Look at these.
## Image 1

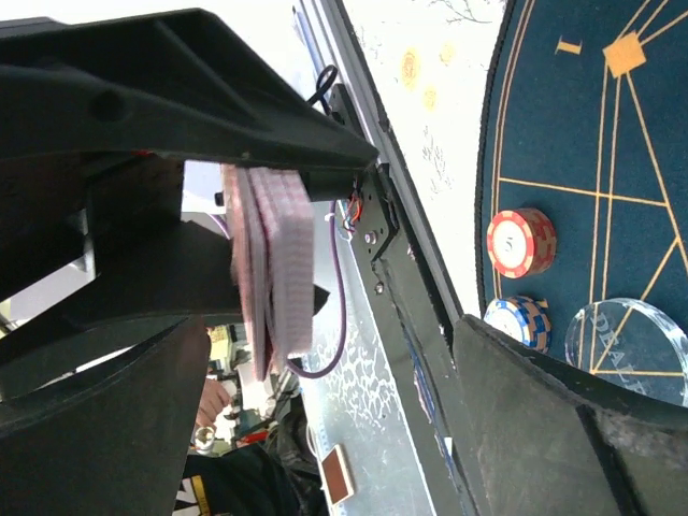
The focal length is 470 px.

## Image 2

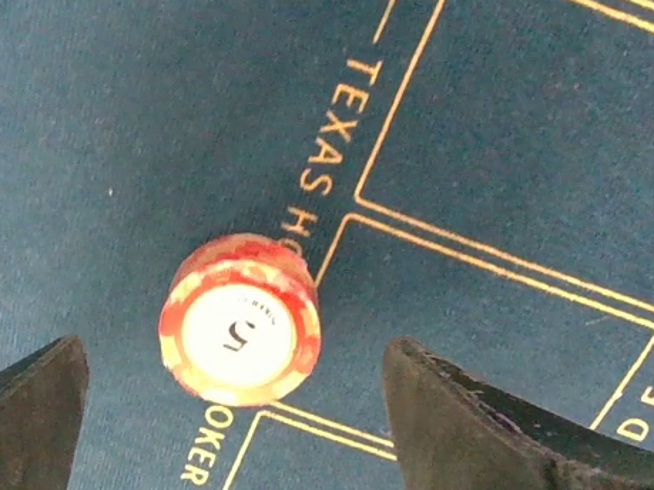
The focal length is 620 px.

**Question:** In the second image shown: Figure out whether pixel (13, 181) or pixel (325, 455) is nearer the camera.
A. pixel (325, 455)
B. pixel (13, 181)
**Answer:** B. pixel (13, 181)

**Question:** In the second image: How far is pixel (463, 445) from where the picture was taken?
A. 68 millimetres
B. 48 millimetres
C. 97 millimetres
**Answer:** C. 97 millimetres

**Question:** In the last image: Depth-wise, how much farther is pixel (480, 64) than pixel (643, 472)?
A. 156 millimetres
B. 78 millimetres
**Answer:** B. 78 millimetres

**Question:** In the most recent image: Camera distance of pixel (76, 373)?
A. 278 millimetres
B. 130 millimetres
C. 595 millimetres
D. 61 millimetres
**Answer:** B. 130 millimetres

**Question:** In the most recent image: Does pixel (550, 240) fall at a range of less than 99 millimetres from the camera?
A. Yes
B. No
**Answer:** B. No

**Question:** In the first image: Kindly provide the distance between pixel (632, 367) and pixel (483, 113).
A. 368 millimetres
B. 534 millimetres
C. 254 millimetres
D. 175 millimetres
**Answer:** D. 175 millimetres

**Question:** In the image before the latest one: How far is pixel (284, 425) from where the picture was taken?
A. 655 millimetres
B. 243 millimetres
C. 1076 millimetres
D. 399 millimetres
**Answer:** C. 1076 millimetres

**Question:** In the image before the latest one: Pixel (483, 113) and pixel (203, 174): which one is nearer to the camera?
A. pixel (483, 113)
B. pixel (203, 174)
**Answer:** A. pixel (483, 113)

